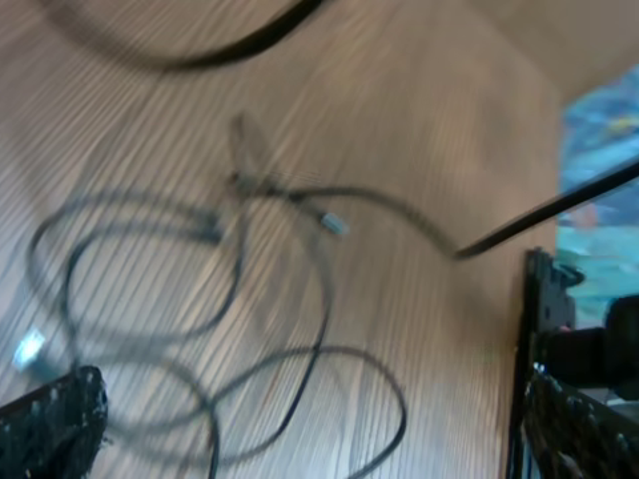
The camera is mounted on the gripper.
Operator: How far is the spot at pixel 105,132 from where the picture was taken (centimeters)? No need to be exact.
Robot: Maybe 35 centimeters.
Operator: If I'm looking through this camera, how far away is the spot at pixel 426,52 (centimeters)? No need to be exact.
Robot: The spot at pixel 426,52 sits about 61 centimeters away.
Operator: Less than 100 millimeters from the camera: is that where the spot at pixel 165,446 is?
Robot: No
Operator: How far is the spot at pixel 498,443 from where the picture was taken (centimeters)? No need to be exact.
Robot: Approximately 45 centimeters.
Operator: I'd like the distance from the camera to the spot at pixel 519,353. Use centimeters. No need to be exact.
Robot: I'd say 51 centimeters.
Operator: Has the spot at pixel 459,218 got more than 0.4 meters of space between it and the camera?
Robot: Yes
